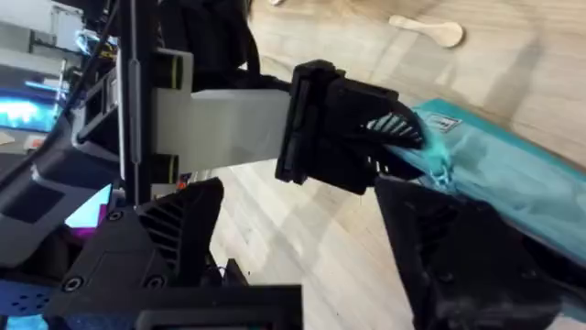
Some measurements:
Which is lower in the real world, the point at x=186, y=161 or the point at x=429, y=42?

It's the point at x=429, y=42.

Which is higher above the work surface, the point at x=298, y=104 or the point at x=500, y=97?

It's the point at x=298, y=104.

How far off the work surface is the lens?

The camera is at 31.9cm.

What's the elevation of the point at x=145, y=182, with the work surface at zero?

Its height is 28.0cm.

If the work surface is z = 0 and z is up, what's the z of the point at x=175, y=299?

Its height is 29.5cm.

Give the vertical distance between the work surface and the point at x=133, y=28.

It's 30.0cm up.

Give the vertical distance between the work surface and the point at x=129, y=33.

It's 30.1cm up.

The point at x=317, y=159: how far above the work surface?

Its height is 14.6cm.

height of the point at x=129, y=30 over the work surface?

It's 30.1cm up.

